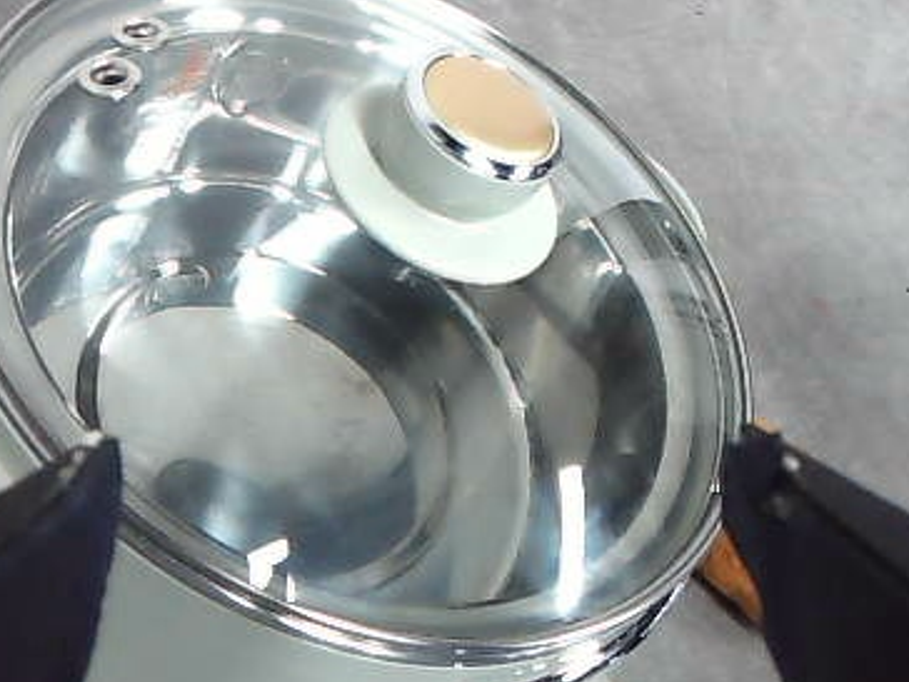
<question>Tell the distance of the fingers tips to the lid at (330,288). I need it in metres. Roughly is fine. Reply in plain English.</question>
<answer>I'd put it at 0.31 m.</answer>
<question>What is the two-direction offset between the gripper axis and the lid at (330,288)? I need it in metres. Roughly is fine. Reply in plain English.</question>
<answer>It's 0.04 m to the left and 0.10 m down.</answer>
